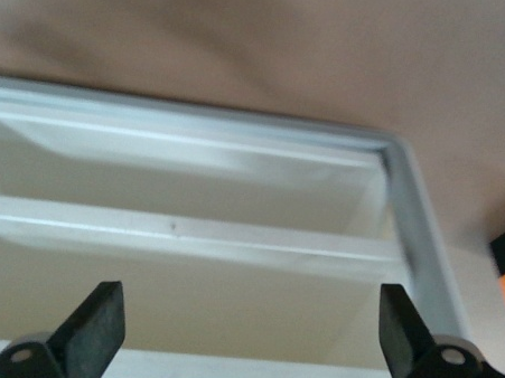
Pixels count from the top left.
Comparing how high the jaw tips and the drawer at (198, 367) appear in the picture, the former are higher.
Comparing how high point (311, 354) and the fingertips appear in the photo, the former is lower.
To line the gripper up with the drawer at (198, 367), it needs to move 0.8 inches to the left.
